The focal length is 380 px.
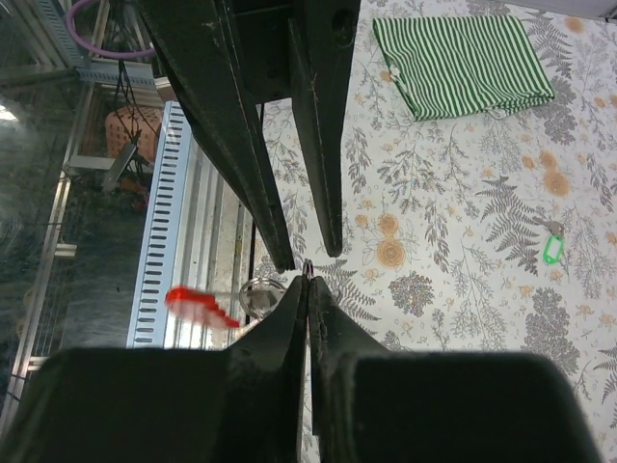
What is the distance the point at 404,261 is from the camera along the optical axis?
1.668 feet

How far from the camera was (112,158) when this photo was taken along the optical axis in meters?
0.478

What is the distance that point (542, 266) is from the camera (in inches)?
21.51

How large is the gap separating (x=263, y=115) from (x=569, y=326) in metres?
0.525

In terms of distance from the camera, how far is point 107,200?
46.1 cm

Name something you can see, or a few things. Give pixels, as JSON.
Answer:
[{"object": "ring", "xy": [307, 267]}, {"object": "red tag", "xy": [200, 305]}]

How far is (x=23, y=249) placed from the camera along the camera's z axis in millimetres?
428

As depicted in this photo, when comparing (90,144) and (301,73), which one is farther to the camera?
(90,144)

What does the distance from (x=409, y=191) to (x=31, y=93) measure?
1.713 feet

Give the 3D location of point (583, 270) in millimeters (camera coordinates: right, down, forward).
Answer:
(406, 52, 558)

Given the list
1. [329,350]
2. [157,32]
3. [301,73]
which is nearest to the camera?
[329,350]

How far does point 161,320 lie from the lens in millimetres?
432

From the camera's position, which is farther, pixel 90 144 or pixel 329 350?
pixel 90 144

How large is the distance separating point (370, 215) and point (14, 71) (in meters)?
0.507

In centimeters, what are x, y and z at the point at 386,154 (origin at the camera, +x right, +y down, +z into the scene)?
(10.9, -11.9, 55.3)

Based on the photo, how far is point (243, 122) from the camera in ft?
0.381

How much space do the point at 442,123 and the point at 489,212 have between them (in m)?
0.156

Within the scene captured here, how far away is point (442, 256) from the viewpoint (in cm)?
52.2
